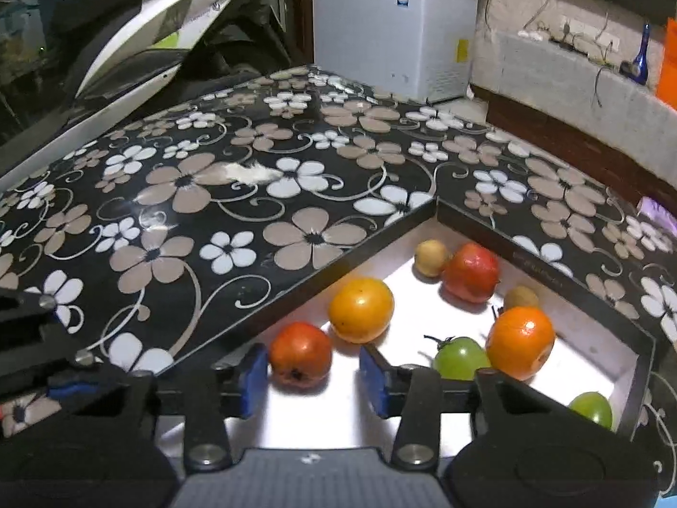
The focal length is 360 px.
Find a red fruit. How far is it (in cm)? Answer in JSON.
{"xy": [301, 354], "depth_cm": 15.5}
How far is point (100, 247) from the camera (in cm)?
25.8
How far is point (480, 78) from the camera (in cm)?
173.2
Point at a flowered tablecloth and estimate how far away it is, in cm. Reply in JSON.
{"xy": [210, 196], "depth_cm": 30.1}
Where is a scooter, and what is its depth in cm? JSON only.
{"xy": [114, 43], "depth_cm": 71.0}
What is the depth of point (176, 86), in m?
0.919
